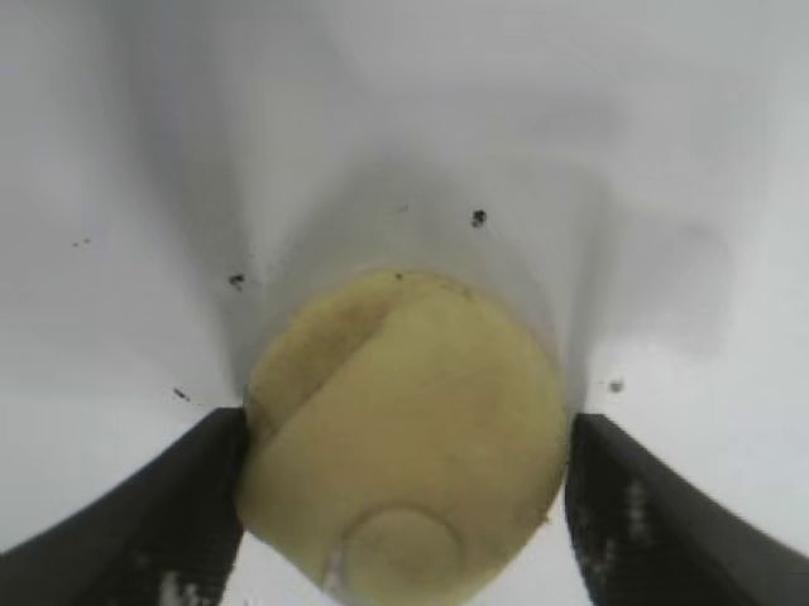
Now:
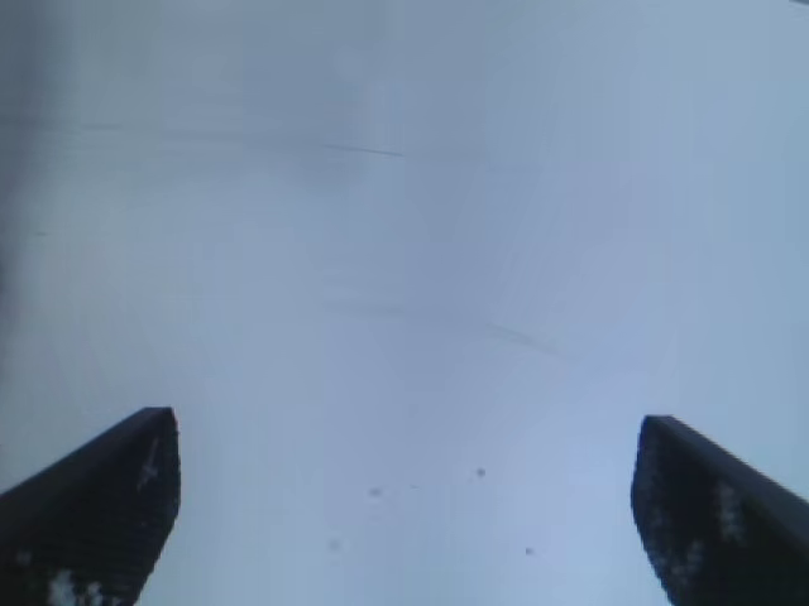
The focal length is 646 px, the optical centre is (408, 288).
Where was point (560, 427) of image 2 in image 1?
[625, 35]
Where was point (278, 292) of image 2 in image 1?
out of view
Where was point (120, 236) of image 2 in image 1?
out of view
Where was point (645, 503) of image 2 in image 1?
on the gripper
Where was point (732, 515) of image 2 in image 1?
on the gripper
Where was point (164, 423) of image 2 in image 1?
on the gripper
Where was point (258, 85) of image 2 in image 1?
out of view
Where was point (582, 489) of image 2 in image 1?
[689, 197]
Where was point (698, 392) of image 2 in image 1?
out of view
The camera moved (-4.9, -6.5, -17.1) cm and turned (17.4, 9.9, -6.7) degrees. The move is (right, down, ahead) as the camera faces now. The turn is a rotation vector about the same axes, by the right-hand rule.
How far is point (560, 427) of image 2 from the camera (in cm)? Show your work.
Same point in image 1: (625, 35)
Lens distortion: small
Corrected for the turn = (625, 35) rotated by (-17.4, -9.9, 6.7) degrees = (511, 266)
Disparity in y = 266 − 427 = -161 px
Pixels from centre = 266 − 288 = -22 px
Depth = (focal length × move down − pixels from centre × move ahead) / disparity = (646 × (-6.5) − (-22) × (-17.1)) / (-161) = (-4199 − 376.2) / (-161) = -4575.2 / (-161) = 28.4 cm
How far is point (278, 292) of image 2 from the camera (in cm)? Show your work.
Same point in image 1: out of view, so can't triangulate
Depth by eye ≈ 27.4 cm
